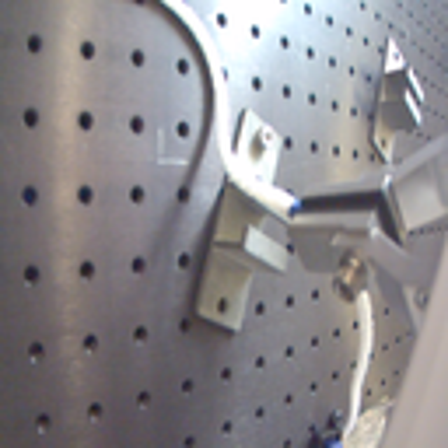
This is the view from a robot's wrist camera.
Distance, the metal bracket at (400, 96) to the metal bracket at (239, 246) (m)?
0.189
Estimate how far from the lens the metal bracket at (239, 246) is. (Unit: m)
0.169
